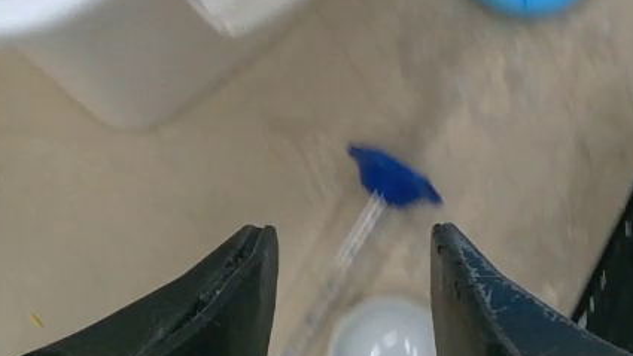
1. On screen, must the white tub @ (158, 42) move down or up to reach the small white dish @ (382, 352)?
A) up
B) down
B
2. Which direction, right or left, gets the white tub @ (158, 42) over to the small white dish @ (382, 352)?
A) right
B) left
A
